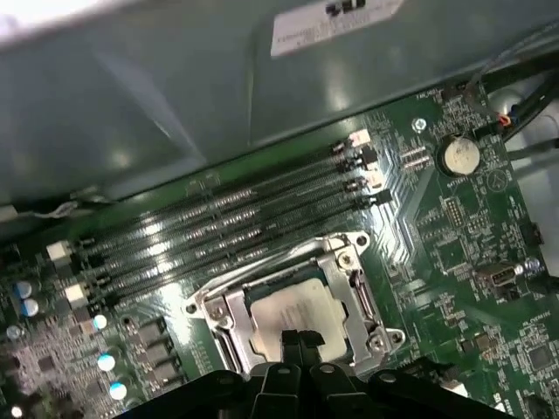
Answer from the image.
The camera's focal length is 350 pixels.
(1) Kindly provide the distance between the cpu cover near (350, 288) and the spot at (472, 168).
1. 6 centimeters
2. 3 centimeters
3. 9 centimeters
Solution: 3.
(2) Need depth of the cpu cover near (350, 288) from the camera.
1. 35 centimeters
2. 70 centimeters
3. 18 centimeters
Solution: 3.
(3) Need depth of the spot at (472, 168) from the camera.
1. 18 centimeters
2. 12 centimeters
Solution: 1.
(4) the depth at the spot at (278, 86)?
1. 10 centimeters
2. 7 centimeters
Solution: 1.
